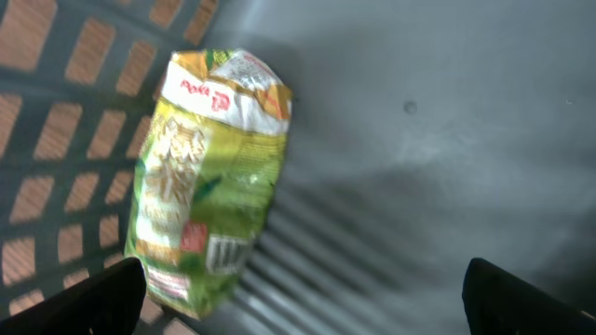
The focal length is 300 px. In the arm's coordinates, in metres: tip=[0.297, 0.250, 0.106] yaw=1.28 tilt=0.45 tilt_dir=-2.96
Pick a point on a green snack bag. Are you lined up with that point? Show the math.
Green snack bag: pixel (214, 145)
Going straight down, the gripper lands at: (329, 217)
Gap right in the picture ≈ -0.054 m
Gap up in the picture ≈ 0.041 m
Picture right, in the arm's axes = (cos(yaw), sin(yaw)) = (cos(1.28), sin(1.28)) = (0.287, 0.958)
Picture up, in the arm's axes = (-sin(yaw), cos(yaw)) = (-0.958, 0.287)
Move = gap right × picture right + gap up × picture up = -0.054 × (0.287, 0.958) + 0.041 × (-0.958, 0.287) = (-0.055, -0.040) m
Target = tip + move = (0.297, 0.250) + (-0.055, -0.040) = (0.242, 0.210) m
Distance to move = √((-0.055)² + (-0.040)²) = 0.068 m
Lined up (within 0.02 m)? 0.068 ≥ 0.02, so no
